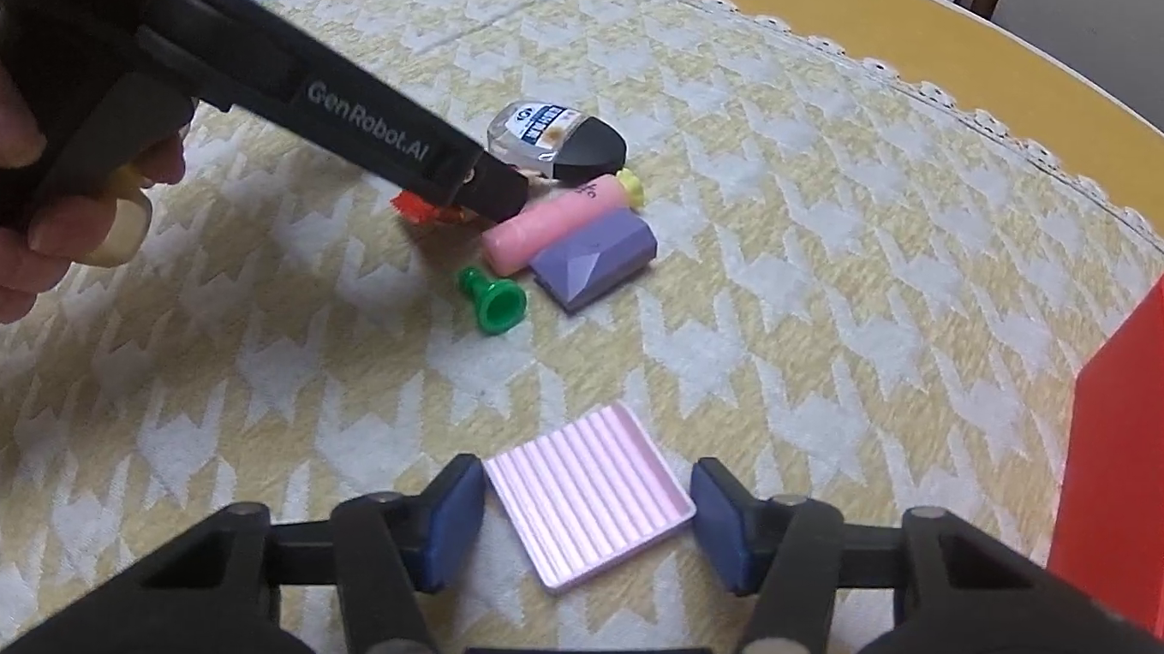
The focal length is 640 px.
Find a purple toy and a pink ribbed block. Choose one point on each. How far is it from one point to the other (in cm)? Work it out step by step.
Purple toy: at (611, 248), depth ≈ 20.1 cm
Pink ribbed block: at (592, 491), depth ≈ 15.4 cm
Gap in the image plane ≈ 6.6 cm
Depth gap = 20.1 - 15.4 = 4.7 cm
Straight-line distance = sqrt(gap in the image plane^2 + depth gap^2) = sqrt(6.6^2 + 4.7^2) = 8.1 cm
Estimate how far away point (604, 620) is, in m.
0.145
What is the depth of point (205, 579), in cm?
7.4
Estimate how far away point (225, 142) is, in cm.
25.8
